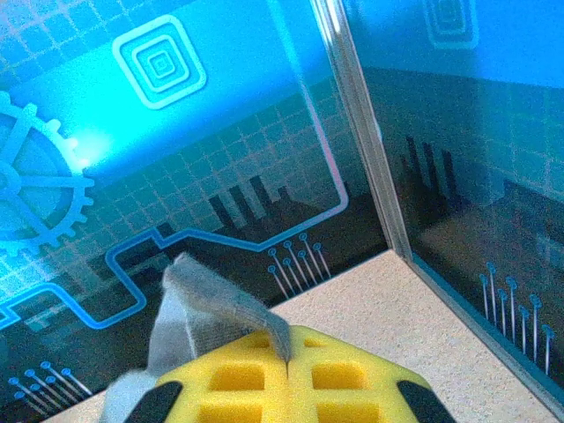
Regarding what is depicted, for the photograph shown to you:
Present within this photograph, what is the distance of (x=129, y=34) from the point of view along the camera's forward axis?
1.682 feet

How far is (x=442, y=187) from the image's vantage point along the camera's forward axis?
19.84 inches

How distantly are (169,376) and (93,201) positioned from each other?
24.68 inches

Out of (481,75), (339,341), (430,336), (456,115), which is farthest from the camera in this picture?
(430,336)

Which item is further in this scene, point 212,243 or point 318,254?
point 318,254

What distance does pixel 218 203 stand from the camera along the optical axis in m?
0.66

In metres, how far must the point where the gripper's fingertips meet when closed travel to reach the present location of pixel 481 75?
0.34

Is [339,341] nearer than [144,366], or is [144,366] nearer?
[339,341]

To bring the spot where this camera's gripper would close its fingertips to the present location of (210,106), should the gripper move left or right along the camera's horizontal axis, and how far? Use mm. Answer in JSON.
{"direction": "left", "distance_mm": 125}

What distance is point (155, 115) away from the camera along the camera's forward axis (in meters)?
0.57

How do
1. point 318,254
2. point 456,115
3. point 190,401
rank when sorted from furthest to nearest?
point 318,254 > point 456,115 > point 190,401

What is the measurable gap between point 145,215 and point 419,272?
0.55 m

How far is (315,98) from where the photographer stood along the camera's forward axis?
2.014 ft

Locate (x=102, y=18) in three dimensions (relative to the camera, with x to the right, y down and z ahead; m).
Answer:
(-0.263, -0.287, 0.497)

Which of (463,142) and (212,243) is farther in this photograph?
(212,243)

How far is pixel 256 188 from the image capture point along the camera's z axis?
2.177 feet

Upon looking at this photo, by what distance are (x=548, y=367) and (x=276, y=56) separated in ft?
1.98

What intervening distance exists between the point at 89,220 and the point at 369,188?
21.37 inches

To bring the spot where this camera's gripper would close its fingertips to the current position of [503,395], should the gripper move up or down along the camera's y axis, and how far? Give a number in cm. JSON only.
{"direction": "down", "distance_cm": 21.0}

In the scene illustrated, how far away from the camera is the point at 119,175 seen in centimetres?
59.7

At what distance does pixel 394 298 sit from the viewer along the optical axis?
667mm

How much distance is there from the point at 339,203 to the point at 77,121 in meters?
0.49

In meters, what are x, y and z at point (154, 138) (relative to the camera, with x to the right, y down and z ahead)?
(-0.219, -0.130, 0.585)

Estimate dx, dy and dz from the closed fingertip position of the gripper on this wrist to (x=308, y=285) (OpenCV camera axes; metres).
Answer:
(0.057, 0.126, 0.698)

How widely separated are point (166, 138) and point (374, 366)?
58.7cm

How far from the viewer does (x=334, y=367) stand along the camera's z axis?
0.07 m

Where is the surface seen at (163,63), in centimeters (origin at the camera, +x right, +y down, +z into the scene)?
(-18.9, -23.8, 53.9)
